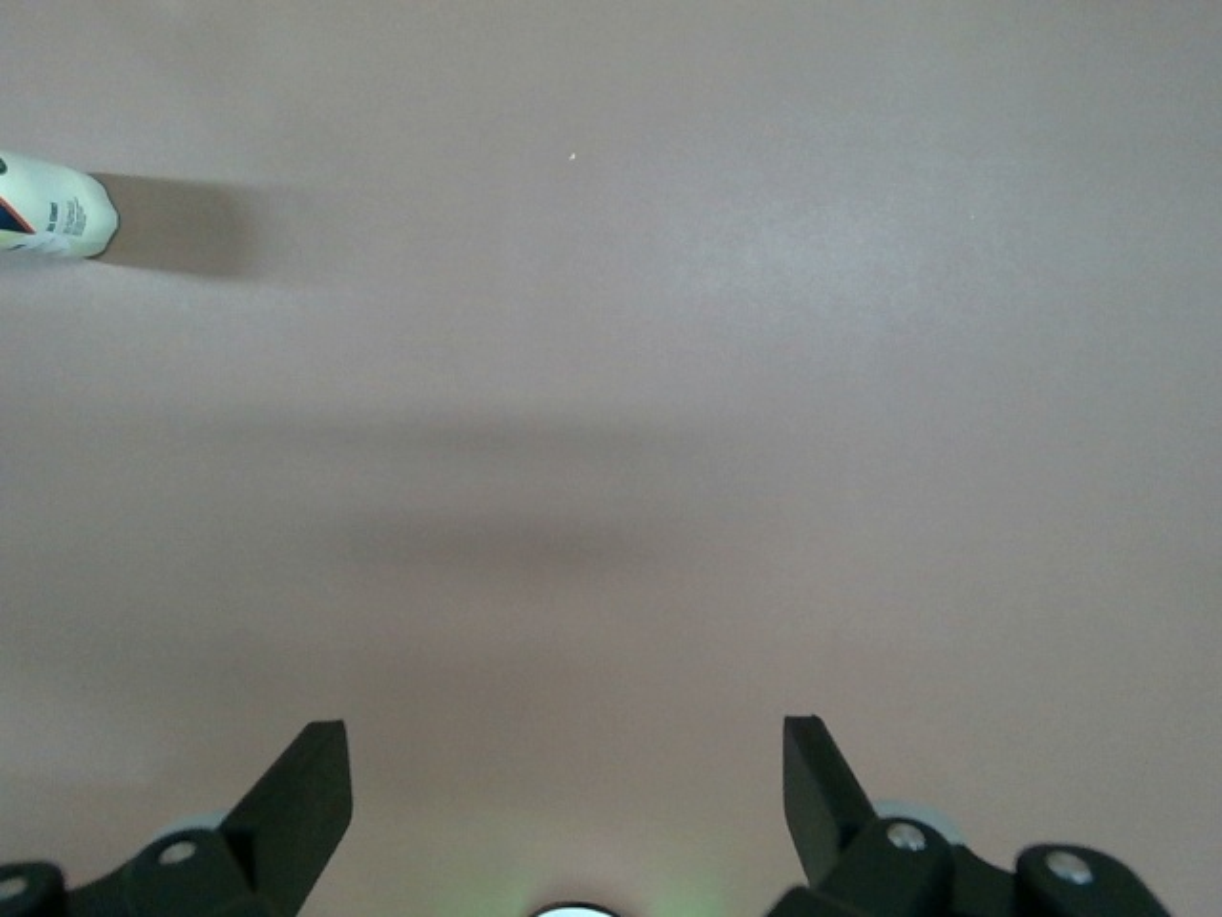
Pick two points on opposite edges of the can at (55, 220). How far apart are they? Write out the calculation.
Real size ≈ 6.7 cm
Endpoints: (52, 254), (62, 166)
Apparent size = √((62 - 52)² + (254 - 166)²) = 89 px
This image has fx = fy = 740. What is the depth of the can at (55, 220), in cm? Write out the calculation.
Distance from the camera = focal length × real size / apparent size = 740 × 6.7 / 89 = 55.7 cm
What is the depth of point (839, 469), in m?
0.607
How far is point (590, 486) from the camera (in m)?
0.630
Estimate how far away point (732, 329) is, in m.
0.595
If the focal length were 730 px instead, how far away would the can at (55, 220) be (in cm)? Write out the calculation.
Distance from the camera = focal length × real size / apparent size = 730 × 6.7 / 89 = 55.0 cm
